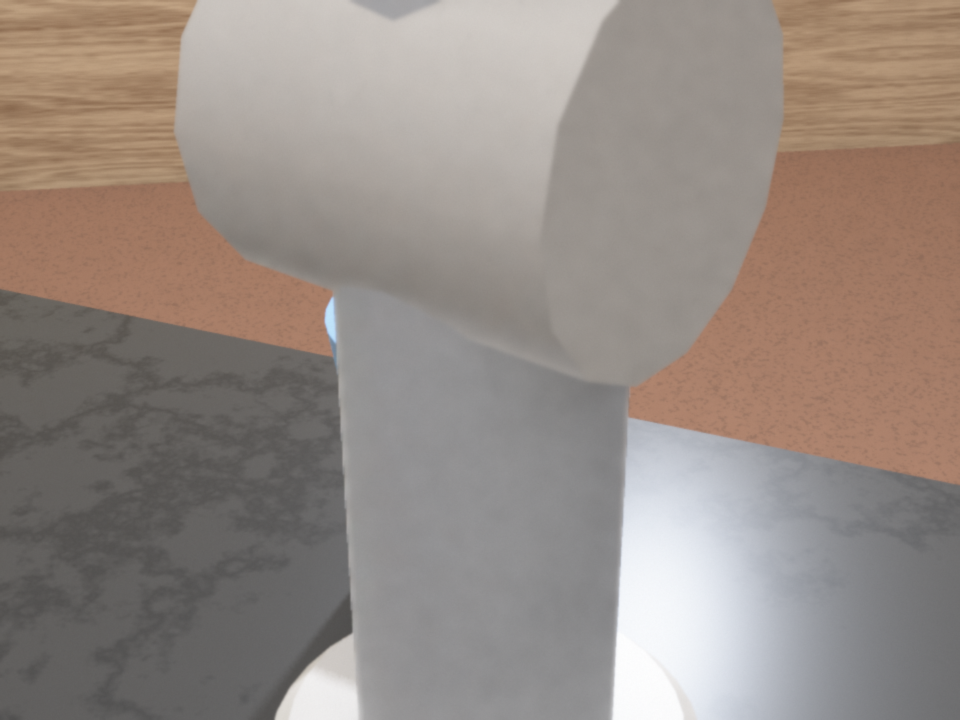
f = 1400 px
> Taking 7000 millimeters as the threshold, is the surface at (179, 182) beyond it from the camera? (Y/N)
N
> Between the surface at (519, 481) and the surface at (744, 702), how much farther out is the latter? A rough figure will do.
112 millimeters
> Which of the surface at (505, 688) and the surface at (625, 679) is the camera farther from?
the surface at (625, 679)
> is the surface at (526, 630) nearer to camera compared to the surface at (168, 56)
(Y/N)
Y
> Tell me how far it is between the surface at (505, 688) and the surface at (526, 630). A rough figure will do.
13 millimeters
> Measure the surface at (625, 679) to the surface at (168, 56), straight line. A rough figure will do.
2939 millimeters
